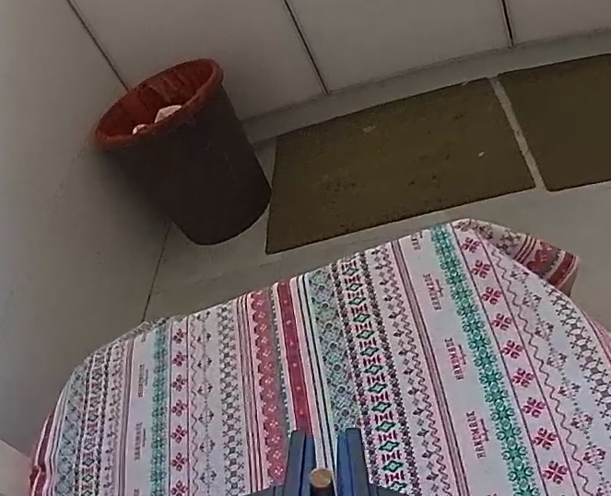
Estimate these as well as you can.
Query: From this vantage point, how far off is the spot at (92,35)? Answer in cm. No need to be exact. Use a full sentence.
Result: Along the camera's viewing axis, the spot at (92,35) is 108 cm out.
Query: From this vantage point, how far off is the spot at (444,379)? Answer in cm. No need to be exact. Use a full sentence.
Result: Along the camera's viewing axis, the spot at (444,379) is 44 cm out.
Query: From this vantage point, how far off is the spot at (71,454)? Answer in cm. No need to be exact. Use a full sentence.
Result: Along the camera's viewing axis, the spot at (71,454) is 54 cm out.
